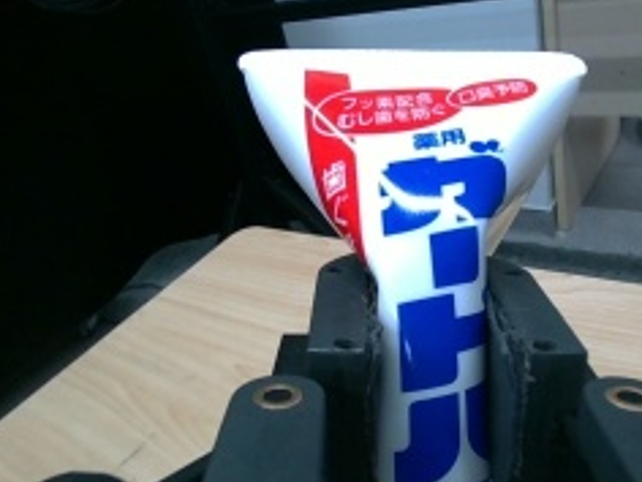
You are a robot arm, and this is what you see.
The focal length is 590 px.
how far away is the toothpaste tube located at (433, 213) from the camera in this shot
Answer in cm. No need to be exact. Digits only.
9

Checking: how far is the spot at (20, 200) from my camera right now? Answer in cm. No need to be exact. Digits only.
112

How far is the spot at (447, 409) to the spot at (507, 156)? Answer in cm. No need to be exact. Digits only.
4

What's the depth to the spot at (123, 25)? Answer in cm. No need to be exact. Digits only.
128

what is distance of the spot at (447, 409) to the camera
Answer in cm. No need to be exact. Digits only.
8

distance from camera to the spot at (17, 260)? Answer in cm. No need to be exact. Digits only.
113

